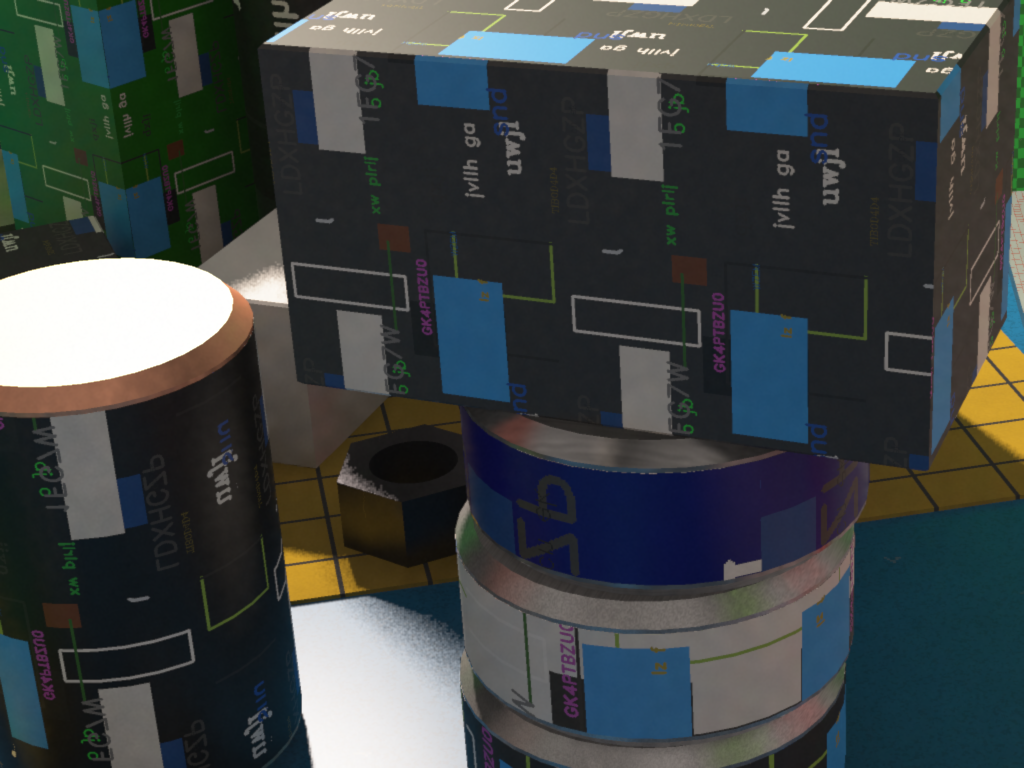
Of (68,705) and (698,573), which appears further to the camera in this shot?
(68,705)

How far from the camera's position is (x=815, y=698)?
1.492ft

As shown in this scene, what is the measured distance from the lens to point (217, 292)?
18.70 inches

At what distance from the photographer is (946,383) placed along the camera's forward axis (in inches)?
15.63

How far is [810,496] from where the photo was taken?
0.422 m

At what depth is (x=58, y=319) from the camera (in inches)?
18.39

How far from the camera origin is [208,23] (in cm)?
72.2

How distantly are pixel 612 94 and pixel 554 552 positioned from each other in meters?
0.095

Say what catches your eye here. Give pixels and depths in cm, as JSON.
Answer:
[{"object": "nut", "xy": [403, 495], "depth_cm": 56.9}]

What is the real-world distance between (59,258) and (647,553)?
1.091 feet

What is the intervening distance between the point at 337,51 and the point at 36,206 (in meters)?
0.377

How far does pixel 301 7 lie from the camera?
67.3cm

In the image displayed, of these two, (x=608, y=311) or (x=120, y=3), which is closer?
(x=608, y=311)

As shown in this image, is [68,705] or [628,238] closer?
[628,238]

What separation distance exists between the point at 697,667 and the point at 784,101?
0.119 meters

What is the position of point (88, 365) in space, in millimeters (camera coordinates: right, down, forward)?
(-88, -4, 445)

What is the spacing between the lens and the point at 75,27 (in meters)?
0.699

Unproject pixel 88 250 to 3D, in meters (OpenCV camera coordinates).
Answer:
(-0.137, -0.043, 0.697)
